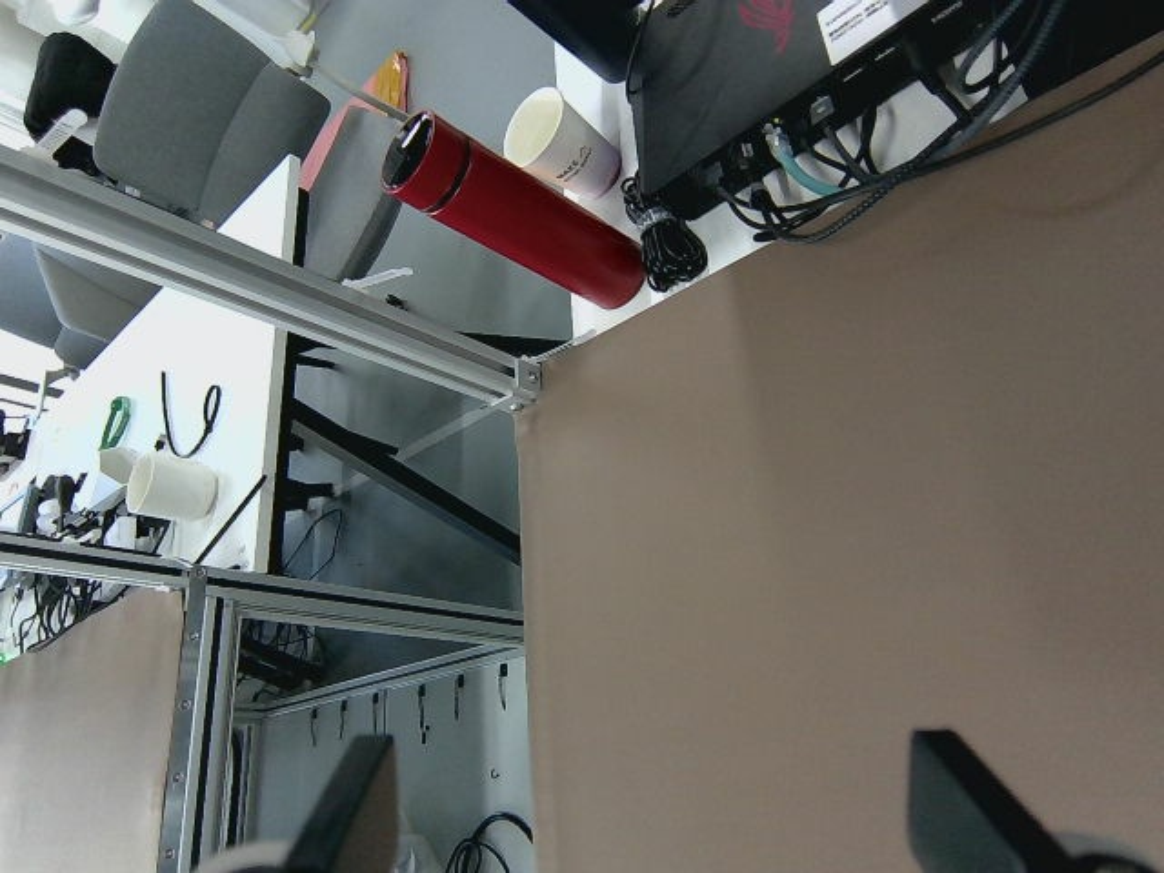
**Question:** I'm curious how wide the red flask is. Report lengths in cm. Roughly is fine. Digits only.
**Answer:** 7

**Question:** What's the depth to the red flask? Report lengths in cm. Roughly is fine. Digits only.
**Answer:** 67

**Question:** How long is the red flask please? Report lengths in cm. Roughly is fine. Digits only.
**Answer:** 24

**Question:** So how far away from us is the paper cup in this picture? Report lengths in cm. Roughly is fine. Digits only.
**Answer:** 75

